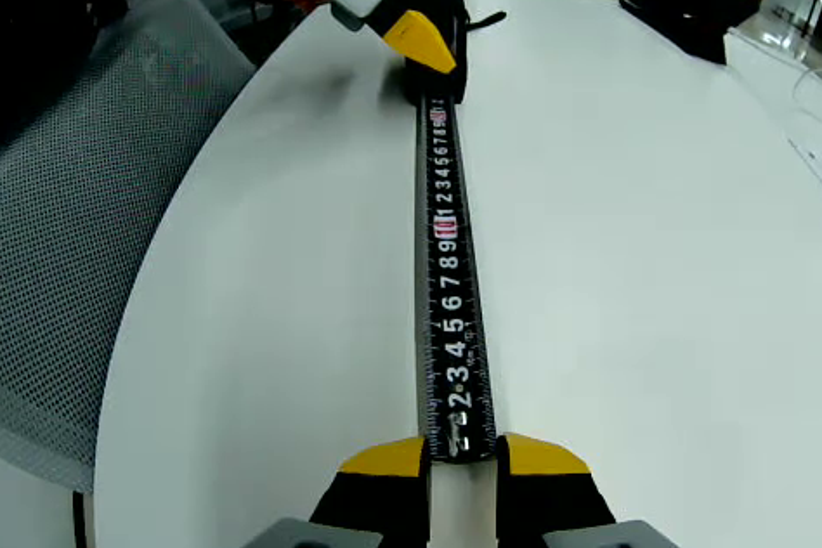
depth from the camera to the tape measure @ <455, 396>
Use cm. 12.0
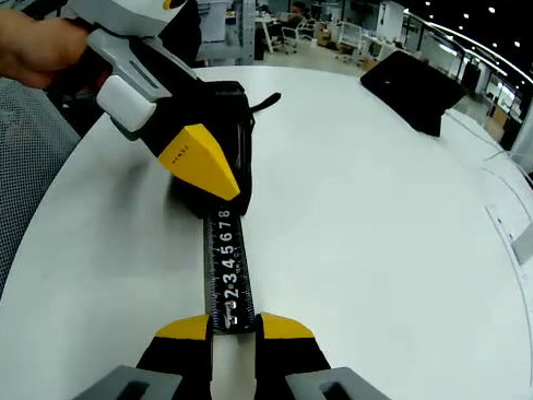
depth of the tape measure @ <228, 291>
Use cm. 11.8
